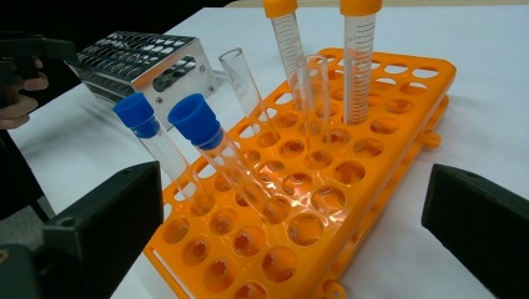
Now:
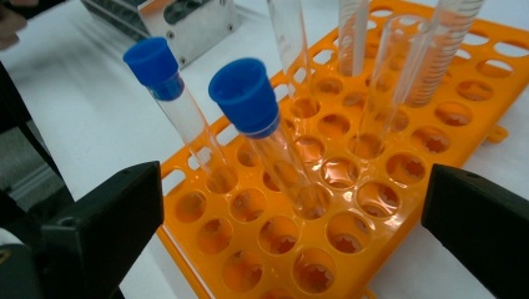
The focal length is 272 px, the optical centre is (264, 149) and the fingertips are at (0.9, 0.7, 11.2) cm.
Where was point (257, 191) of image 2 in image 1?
[230, 209]
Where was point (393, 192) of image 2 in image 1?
[341, 192]
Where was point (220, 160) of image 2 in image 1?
[200, 189]
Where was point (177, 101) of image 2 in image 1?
[157, 140]
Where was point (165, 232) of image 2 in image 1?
[154, 255]
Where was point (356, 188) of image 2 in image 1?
[310, 194]
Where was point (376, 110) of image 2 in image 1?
[322, 132]
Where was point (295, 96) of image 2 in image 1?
[259, 132]
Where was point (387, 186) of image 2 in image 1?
[336, 188]
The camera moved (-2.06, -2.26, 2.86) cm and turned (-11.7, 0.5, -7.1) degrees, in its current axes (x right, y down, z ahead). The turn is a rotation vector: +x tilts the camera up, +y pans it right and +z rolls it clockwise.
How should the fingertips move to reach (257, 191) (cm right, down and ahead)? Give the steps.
In image 1: (230, 209)
Lens distortion: small
With the camera's turn undone = (230, 209) rotated by (11.7, -0.5, 7.1) degrees = (225, 148)
Shift in y = 148 - 191 = -43 px
Pixels from centre = 148 - 149 = -1 px
Depth = (focal length * move down - pixels from centre * move ahead) / shift = (272 * (-2.26) - (-1) * 2.86) / (-43) = (-614.72 - (-2.86)) / (-43) = -611.86 / (-43) = 14.2 cm
Right of the camera = (x - centre x) * depth / focal length = (257 - 264) * 14.2 / 272 = -0.4 cm
Down from the camera = (y - centre y) * depth / focal length = (191 - 149) * 14.2 / 272 = 2.2 cm
From the fingertips = (right, down, depth) - fingertips = (-0.4, 2.2, 14.2) - (0.9, 0.7, 11.2) = (-1.3, 1.5, 3.0) cm
If I closed now, would that point be between the fingertips? no
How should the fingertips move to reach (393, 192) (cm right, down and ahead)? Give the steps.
In image 1: (341, 192)
Lens distortion: small
With the camera's turn undone = (341, 192) rotated by (11.7, -0.5, 7.1) degrees = (335, 145)
Shift in x = 335 - 393 = -58 px
Pixels from centre = 335 - 264 = 71 px
Depth = (focal length * move right - pixels from centre * move ahead) / shift = (272 * (-2.06) - 71 * 2.86) / (-58) = (-560.32 - 203.06) / (-58) = -763.38 / (-58) = 13.2 cm
Right of the camera = (x - centre x) * depth / focal length = (393 - 264) * 13.2 / 272 = 6.3 cm
Down from the camera = (y - centre y) * depth / focal length = (192 - 149) * 13.2 / 272 = 2.1 cm
From the fingertips = (right, down, depth) - fingertips = (6.3, 2.1, 13.2) - (0.9, 0.7, 11.2) = (5.4, 1.4, 2.0) cm
If I closed now, would that point be between the fingertips? no
